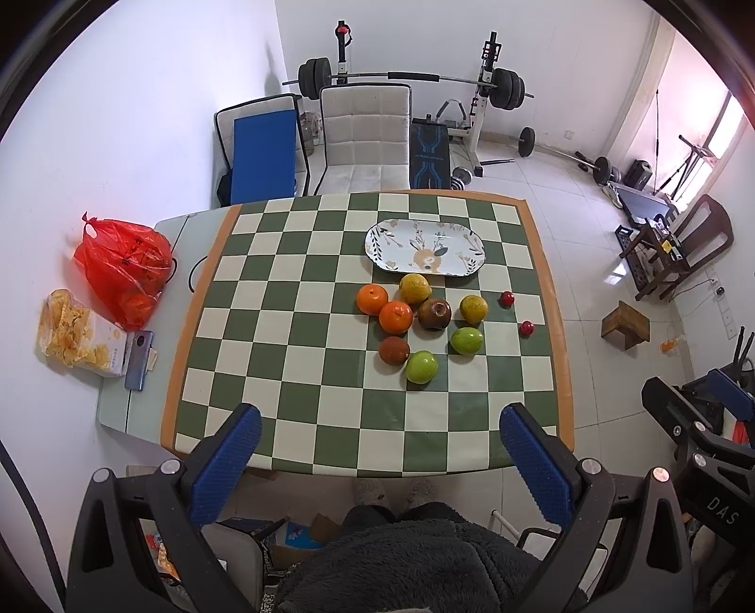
1. Rotating the image by a half turn, which half holds the red plastic bag at column 140, row 262, right or left?
right
2. Suppose another picture is butted against this photo's left edge. Is the red plastic bag at column 140, row 262 nearer that shared border than the opposite edge?
yes
